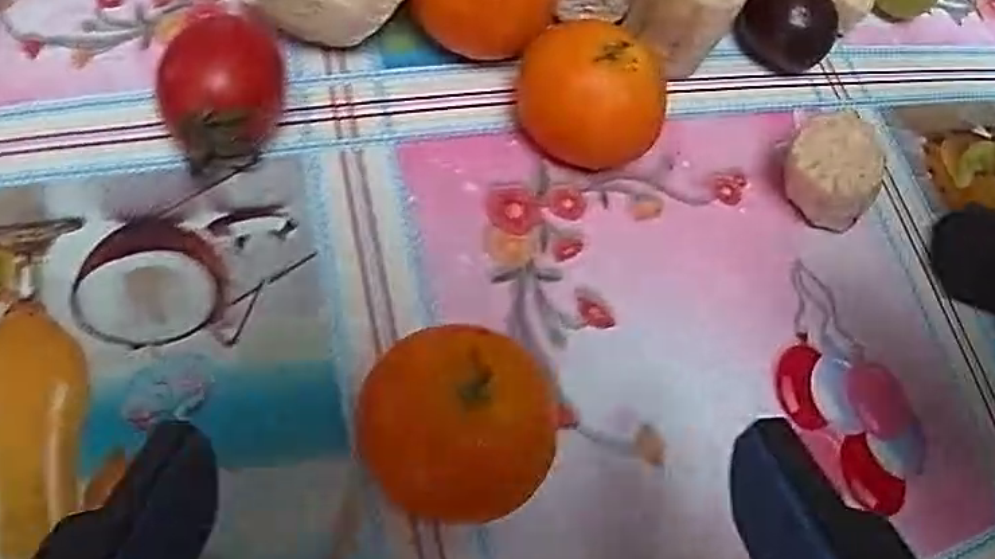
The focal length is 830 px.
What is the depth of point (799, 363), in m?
0.18
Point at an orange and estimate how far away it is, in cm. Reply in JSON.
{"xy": [456, 421], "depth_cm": 13.0}
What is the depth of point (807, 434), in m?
0.17
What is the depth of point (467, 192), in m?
0.19
